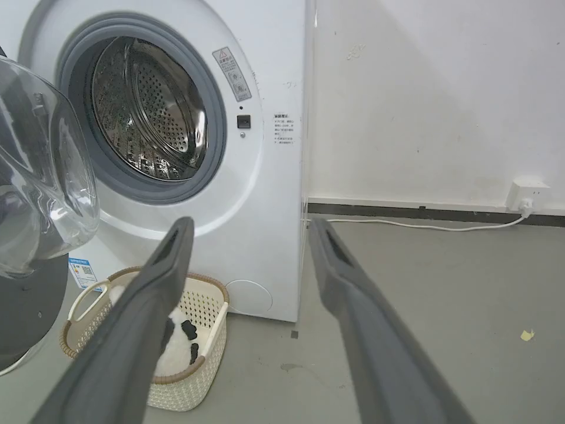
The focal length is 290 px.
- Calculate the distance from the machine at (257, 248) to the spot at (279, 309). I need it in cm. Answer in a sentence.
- The vector from the machine at (257, 248) to the spot at (279, 309) has a length of 17.3 cm.
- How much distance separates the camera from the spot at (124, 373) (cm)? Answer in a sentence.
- From the lens, the spot at (124, 373) is about 5.7 cm away.
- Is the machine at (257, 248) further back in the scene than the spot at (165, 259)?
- yes
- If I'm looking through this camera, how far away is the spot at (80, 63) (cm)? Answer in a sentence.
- The camera is separated from the spot at (80, 63) by 45.7 cm.
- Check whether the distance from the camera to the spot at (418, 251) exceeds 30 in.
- yes
